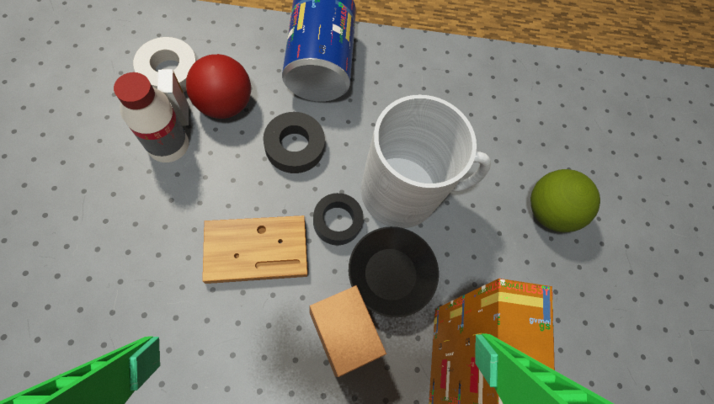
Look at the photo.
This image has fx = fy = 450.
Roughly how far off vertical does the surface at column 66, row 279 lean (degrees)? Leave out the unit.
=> 90
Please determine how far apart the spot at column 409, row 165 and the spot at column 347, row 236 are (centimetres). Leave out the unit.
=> 11.5
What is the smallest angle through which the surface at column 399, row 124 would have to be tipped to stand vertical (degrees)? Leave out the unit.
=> 1
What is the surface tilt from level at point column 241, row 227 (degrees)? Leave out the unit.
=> 0
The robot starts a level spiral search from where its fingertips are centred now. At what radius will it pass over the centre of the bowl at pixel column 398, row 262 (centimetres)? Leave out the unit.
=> 11.4
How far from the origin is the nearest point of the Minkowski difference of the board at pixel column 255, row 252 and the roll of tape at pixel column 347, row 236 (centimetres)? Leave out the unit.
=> 0.9
